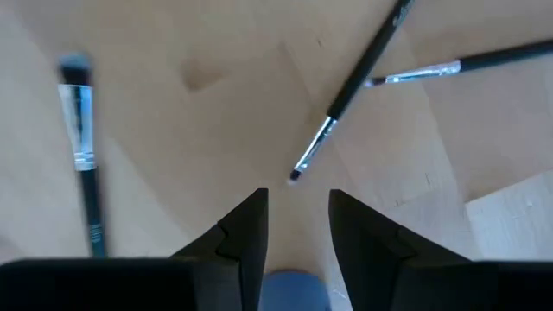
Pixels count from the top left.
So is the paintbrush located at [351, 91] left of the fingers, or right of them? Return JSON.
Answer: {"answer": "right"}
